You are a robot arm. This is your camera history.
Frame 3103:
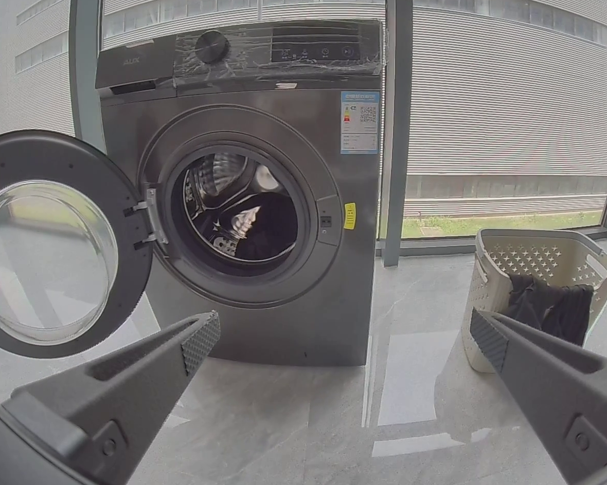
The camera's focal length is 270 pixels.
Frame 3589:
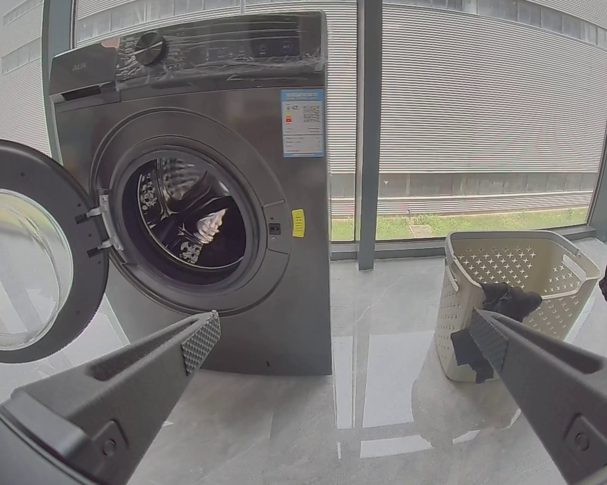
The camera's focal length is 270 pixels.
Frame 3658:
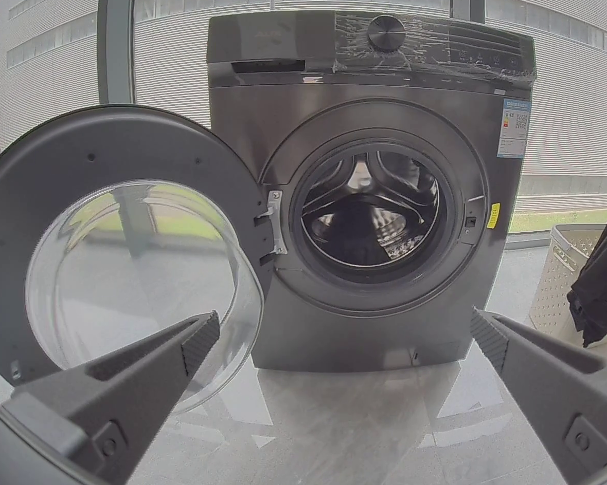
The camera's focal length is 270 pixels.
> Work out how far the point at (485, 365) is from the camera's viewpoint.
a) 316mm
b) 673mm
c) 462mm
b
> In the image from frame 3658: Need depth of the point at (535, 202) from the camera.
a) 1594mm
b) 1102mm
b
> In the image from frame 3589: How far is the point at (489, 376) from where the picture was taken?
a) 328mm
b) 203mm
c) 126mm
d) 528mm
d
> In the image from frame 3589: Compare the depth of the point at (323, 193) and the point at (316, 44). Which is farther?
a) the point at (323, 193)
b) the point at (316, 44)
a
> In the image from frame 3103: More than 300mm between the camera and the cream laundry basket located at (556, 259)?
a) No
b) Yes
b
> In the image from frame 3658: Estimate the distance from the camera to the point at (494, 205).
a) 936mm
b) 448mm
b
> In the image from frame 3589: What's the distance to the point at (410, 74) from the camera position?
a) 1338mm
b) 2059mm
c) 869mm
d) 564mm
c
